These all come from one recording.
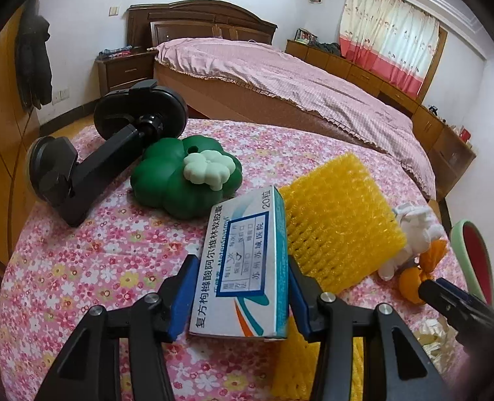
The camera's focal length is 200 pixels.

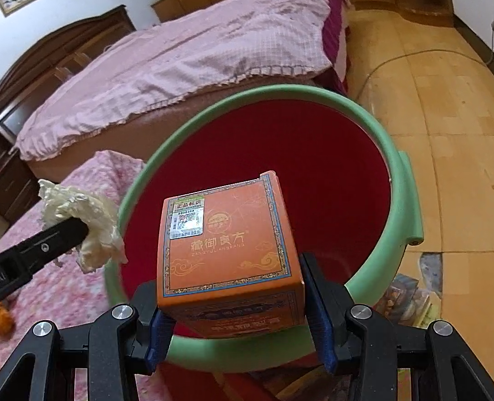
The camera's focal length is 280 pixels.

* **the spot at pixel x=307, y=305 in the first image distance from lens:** 7.2 centimeters
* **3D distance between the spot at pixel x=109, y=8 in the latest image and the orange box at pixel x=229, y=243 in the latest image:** 336.5 centimeters
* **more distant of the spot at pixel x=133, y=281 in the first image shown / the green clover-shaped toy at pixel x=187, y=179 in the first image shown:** The green clover-shaped toy at pixel x=187, y=179 in the first image shown
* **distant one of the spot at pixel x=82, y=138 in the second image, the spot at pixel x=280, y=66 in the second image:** The spot at pixel x=82, y=138 in the second image
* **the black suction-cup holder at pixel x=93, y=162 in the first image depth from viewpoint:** 11.6 centimeters
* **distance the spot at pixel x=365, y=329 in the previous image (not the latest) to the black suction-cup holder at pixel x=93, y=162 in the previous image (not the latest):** 19.3 centimeters
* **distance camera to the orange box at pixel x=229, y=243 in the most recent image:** 8.4 centimeters
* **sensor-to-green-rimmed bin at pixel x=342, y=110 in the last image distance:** 21.6 centimeters
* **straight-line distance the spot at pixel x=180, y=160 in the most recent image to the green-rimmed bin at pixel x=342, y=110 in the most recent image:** 16.9 centimeters
